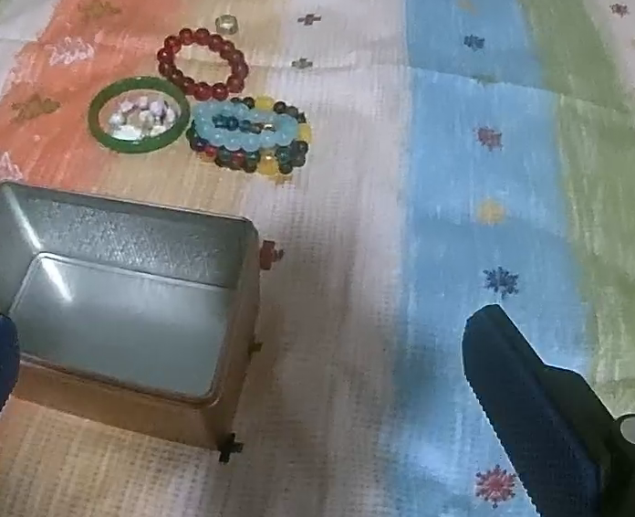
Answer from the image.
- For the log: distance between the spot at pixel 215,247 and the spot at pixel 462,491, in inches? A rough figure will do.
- 7 inches
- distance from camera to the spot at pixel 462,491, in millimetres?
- 255 millimetres
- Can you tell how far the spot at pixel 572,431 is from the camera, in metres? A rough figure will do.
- 0.08 metres
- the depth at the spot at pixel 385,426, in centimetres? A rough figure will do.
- 27 centimetres
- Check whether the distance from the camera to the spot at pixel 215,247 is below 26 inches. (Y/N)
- Y
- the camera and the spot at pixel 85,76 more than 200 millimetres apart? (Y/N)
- Y
